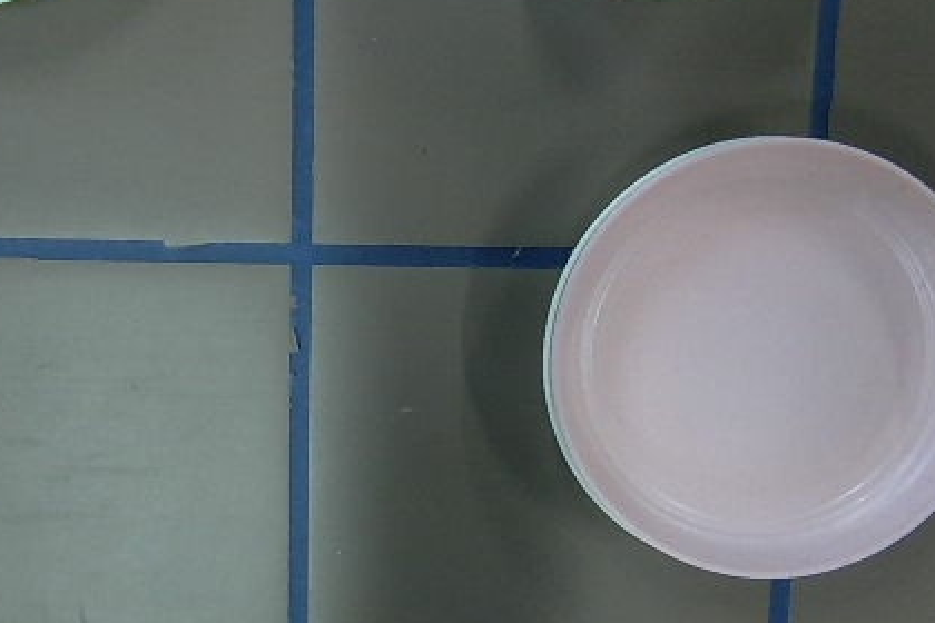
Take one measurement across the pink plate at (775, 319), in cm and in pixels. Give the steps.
True size ≈ 20.1 cm
Edge pixels: (773, 139), (773, 575)
Size in the image = 575 - 139 = 436 px
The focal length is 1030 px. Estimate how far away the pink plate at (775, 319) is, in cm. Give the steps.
Distance from the camera = focal length · true size / size in the image = 1030 · 20.1 / 436 = 47.5 cm
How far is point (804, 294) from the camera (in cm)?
48.6
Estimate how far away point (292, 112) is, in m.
0.476
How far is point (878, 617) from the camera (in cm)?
51.8
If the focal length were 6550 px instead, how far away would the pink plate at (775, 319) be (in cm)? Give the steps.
Distance from the camera = focal length · true size / size in the image = 6550 · 20.1 / 436 = 302.0 cm
